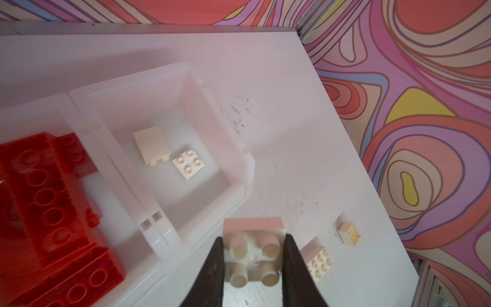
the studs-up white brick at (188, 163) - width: 31 mm
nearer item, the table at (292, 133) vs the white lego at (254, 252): the white lego
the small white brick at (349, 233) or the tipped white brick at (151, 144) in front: the tipped white brick
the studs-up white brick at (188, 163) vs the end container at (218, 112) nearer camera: the end container
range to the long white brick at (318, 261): 291 mm
